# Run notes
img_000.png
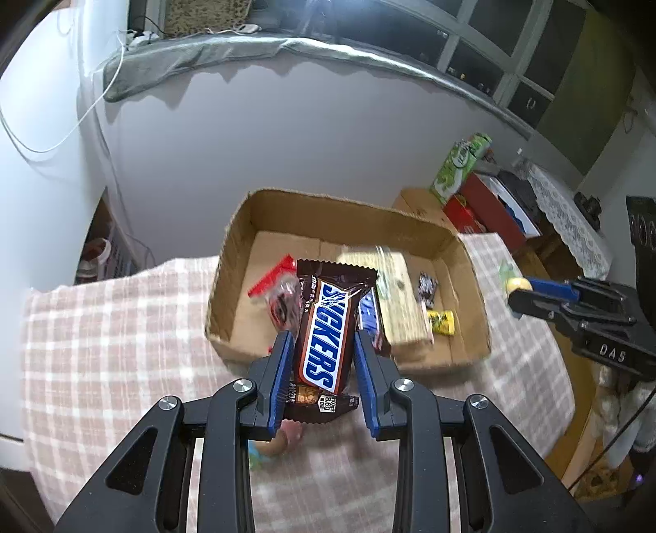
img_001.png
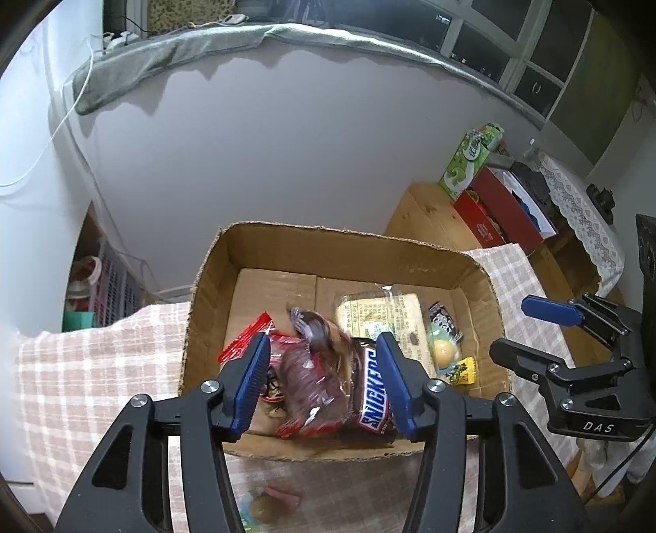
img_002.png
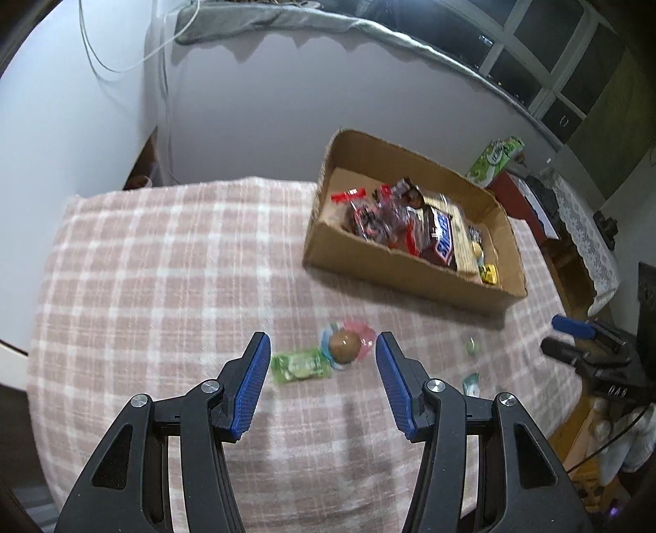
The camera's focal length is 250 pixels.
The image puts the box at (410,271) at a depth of 21.0 cm.
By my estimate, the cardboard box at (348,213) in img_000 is 27.8 cm from the camera.
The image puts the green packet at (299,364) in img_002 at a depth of 19.2 cm.
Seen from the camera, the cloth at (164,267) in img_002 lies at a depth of 20.2 cm.
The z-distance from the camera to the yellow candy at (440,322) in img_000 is 26.4 cm.
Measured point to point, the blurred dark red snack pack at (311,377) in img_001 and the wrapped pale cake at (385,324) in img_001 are 8.3 cm apart.
